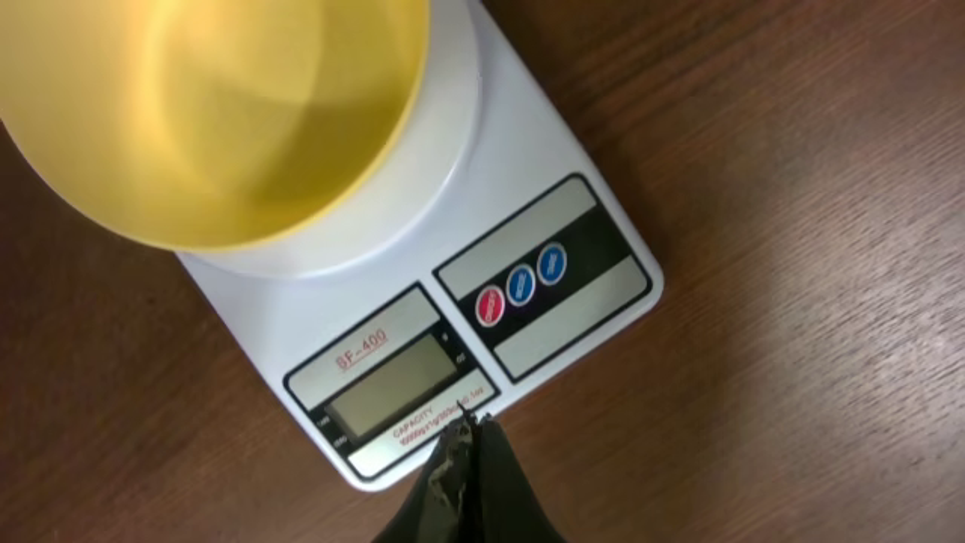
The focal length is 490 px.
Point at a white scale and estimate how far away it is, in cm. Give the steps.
Position in the image: (424, 303)
Endpoints: (251, 358), (571, 134)
Size in pixels = √((571 − 251)² + (358 − 134)²) = 391 px
Physical size ≈ 15.1 cm
Depth = focal length × physical size / size in pixels = 490 × 15.1 / 391 = 18.9 cm
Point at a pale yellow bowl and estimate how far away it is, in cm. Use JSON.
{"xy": [205, 113], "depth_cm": 16.7}
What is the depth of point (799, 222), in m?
0.20
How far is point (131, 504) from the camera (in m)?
0.22
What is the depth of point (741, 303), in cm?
20.4
